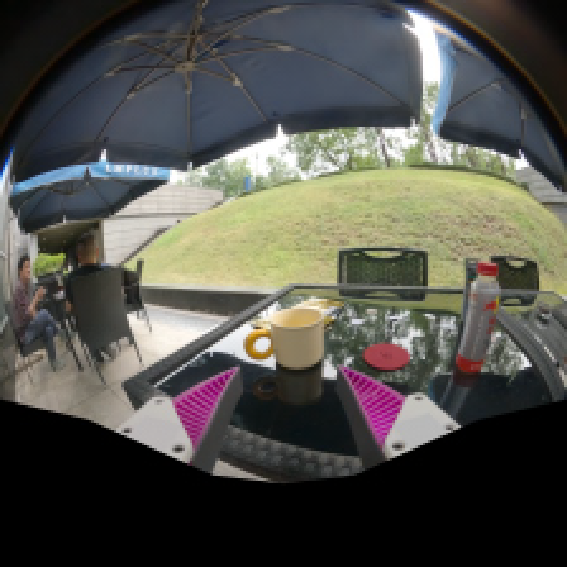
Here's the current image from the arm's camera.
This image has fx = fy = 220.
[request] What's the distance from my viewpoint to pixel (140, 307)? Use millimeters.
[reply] 2031 millimeters
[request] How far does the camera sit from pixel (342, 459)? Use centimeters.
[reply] 15.9 centimeters
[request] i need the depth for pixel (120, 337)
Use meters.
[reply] 1.397 meters
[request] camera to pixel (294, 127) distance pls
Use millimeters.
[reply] 1675 millimeters
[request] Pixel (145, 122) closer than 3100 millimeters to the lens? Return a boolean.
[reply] true
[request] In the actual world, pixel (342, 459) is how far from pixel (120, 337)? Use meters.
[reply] 1.889 meters
